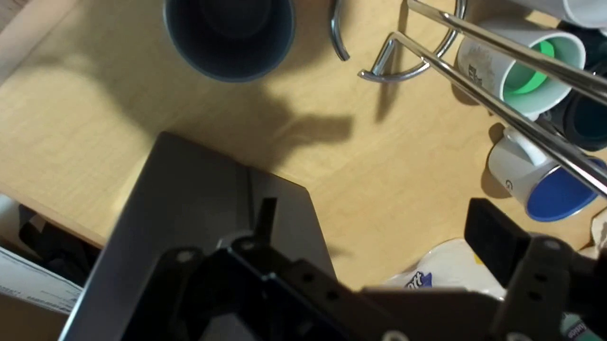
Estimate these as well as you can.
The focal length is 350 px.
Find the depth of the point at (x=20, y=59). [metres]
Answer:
That's 0.319 m.
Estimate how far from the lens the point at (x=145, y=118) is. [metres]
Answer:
Looks like 0.370 m.
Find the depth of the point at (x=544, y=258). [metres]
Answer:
The point at (x=544, y=258) sits about 0.106 m away.
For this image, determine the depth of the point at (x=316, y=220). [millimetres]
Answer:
I'd say 402 mm.
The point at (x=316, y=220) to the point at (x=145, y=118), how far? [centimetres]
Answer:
That's roughly 21.7 cm.
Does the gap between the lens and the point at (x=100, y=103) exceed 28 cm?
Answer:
Yes.
